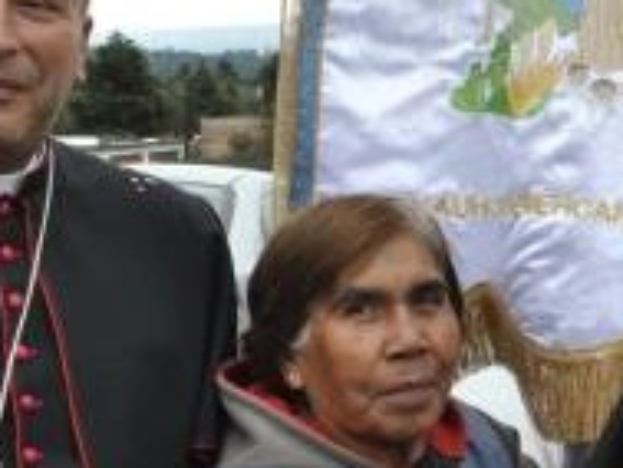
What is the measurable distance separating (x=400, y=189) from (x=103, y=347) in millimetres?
556

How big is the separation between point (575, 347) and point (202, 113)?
53887 mm

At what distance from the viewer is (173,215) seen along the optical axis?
319 cm

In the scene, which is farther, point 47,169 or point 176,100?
point 176,100

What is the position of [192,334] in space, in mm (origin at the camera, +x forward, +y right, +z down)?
(3087, -175, 150)

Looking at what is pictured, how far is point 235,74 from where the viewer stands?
65725 millimetres

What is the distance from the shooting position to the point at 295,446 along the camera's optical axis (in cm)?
273

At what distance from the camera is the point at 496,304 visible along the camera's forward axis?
325cm

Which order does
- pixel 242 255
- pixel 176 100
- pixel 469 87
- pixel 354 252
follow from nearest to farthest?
pixel 354 252 → pixel 469 87 → pixel 242 255 → pixel 176 100

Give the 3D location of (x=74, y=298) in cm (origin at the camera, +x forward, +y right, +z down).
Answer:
(302, -34, 9)

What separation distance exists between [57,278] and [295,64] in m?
0.52

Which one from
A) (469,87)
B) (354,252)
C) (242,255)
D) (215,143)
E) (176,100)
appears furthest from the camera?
(176,100)

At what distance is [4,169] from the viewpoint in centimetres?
301

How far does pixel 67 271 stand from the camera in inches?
119

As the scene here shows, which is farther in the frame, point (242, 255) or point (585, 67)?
point (242, 255)

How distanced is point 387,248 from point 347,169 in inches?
19.9

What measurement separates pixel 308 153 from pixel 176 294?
334mm

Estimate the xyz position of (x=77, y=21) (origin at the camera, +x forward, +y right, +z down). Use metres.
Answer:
(3.00, -0.33, -0.30)

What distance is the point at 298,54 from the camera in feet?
10.6

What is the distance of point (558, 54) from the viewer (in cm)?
325

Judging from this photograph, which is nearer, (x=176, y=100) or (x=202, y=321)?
(x=202, y=321)

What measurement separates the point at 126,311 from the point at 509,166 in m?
0.66

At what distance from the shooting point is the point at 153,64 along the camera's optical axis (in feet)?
208
